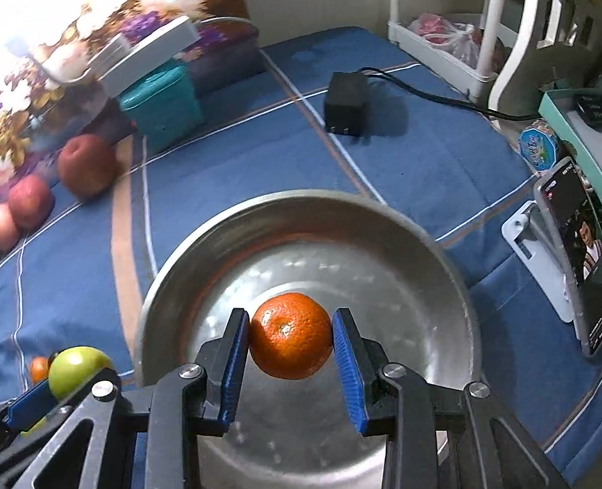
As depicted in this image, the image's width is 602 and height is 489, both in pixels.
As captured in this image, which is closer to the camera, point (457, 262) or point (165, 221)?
point (457, 262)

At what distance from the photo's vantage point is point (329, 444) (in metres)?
0.168

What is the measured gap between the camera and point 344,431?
171 millimetres

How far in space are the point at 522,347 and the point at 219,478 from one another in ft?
0.807

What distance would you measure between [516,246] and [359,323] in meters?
0.161

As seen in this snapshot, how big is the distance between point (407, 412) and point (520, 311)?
0.202 meters

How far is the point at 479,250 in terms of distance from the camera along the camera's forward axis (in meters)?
0.215

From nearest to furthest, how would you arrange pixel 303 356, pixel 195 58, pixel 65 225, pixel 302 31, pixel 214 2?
1. pixel 303 356
2. pixel 214 2
3. pixel 65 225
4. pixel 195 58
5. pixel 302 31

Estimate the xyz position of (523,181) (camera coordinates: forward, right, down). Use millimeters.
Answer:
(238, 237, -65)

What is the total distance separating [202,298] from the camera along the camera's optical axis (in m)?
0.221

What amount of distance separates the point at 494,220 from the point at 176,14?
41.7 cm

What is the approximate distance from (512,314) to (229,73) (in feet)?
1.393

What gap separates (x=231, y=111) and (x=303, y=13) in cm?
24.0

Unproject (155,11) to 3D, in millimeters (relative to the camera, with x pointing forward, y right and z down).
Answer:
(235, -172, -284)

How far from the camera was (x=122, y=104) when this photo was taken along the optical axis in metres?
0.244

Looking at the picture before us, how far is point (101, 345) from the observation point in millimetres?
212

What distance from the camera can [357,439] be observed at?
167 millimetres

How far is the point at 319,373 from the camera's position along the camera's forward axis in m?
0.192

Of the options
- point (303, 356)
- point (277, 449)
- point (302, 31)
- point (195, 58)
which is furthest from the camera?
point (302, 31)

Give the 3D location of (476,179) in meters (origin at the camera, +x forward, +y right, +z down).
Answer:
(0.245, 0.173, -0.063)

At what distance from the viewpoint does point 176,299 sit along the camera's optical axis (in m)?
0.208

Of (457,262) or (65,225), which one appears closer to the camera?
(457,262)

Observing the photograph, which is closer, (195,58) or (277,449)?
(277,449)
